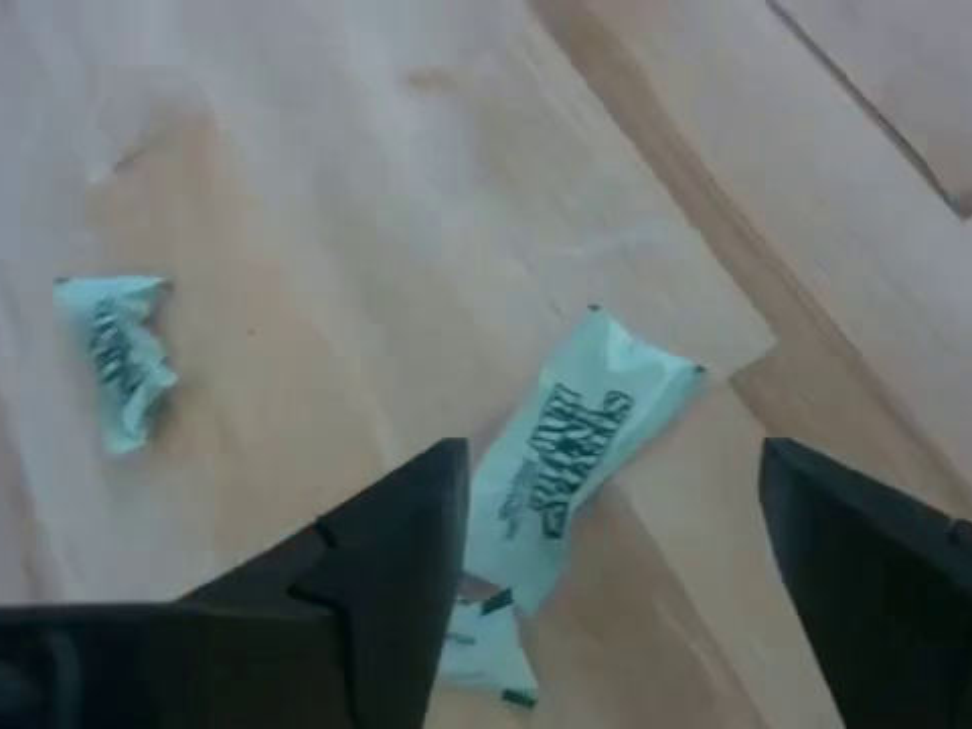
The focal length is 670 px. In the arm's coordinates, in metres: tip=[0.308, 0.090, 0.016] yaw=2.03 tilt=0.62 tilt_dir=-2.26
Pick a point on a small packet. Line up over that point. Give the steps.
Small packet: at (106, 304)
Spot straight below the gripper: (656, 477)
Error right in the image ≈ -0.137 m
Error up in the image ≈ 0.043 m
Image right, in the arm's axes = (cos(yaw), sin(yaw)) = (cos(2.03), sin(2.03)) = (-0.443, 0.896)
Image up, in the arm's axes = (-sin(yaw), cos(yaw)) = (-0.896, -0.443)
Move = error right · image right + error up · image up = -0.137 · (-0.443, 0.896) + 0.043 · (-0.896, -0.443) = (0.022, -0.142) m
Target = tip + move = (0.308, 0.090) + (0.022, -0.142) = (0.330, -0.052) m
Length of the move = √(0.022² + (-0.142)²) = 0.144 m
Already lined up (within 0.02 m)? 0.144 ≥ 0.02, so no
